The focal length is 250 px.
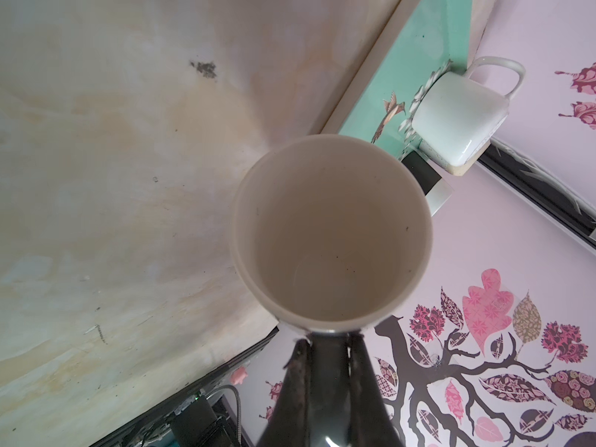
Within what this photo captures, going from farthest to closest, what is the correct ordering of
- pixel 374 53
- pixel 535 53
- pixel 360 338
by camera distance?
1. pixel 535 53
2. pixel 374 53
3. pixel 360 338

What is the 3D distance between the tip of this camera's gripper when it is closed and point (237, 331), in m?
0.402

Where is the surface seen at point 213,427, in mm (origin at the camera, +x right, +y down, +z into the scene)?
(-145, 333, 471)

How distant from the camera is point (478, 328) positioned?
0.574m

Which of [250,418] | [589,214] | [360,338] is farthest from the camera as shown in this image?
[250,418]

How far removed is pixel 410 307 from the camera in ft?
2.099

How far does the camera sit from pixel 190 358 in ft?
1.240

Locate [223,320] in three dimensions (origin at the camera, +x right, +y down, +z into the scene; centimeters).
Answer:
(-10.2, 12.7, 37.0)

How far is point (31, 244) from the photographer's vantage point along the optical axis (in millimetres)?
122

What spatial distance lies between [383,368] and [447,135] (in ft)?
1.926

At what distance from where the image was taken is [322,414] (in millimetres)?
70

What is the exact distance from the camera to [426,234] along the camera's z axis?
96 millimetres

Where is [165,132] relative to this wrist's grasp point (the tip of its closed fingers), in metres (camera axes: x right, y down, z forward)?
(-0.072, -0.087, 0.028)

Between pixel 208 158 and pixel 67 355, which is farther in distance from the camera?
pixel 67 355

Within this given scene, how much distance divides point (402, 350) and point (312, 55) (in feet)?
2.260

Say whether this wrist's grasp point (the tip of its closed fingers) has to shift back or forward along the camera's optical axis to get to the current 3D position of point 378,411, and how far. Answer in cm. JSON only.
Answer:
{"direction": "back", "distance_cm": 3.5}

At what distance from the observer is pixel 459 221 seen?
2.009 feet

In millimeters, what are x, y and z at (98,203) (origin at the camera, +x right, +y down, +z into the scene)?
(-93, -9, 128)

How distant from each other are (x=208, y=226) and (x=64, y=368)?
13.5 centimetres

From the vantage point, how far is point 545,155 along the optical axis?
48.7cm

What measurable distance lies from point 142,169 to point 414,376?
0.729 meters

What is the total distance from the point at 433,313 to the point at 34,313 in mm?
697

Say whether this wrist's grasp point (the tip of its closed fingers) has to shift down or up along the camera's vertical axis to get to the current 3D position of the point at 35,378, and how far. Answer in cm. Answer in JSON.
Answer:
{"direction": "down", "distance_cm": 4.7}

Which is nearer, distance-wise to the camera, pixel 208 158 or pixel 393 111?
pixel 208 158

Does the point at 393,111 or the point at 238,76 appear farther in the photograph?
the point at 393,111

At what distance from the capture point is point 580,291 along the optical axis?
0.500m

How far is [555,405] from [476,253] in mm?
335
